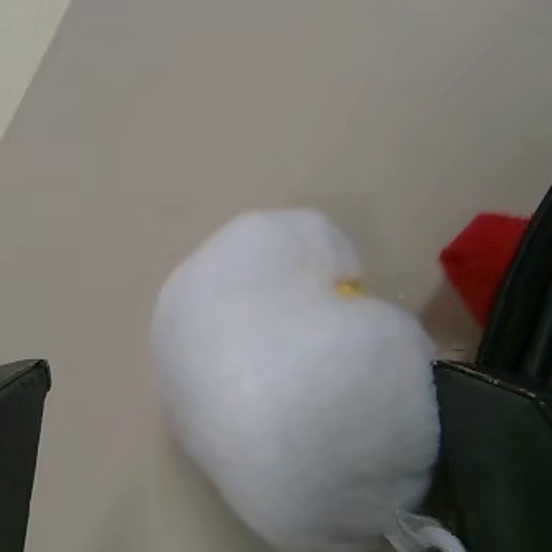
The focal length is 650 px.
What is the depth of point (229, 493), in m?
0.112
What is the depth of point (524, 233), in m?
0.111
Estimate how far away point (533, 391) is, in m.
0.078
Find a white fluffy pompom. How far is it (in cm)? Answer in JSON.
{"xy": [295, 425], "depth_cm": 10.4}
